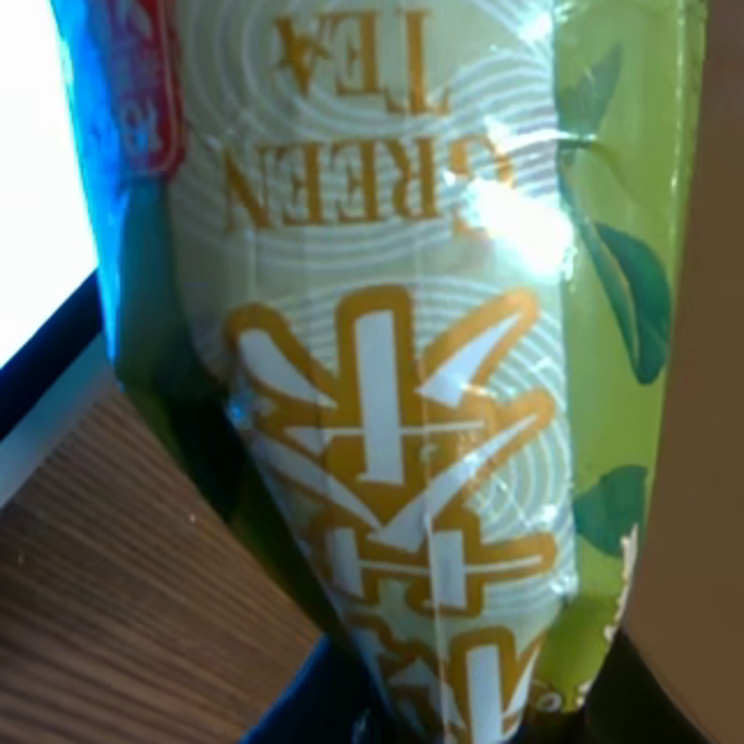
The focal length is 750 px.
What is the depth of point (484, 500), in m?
0.062
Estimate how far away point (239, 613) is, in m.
0.204
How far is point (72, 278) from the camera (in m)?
0.106
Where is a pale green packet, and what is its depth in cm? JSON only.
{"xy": [384, 93], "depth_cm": 5.7}
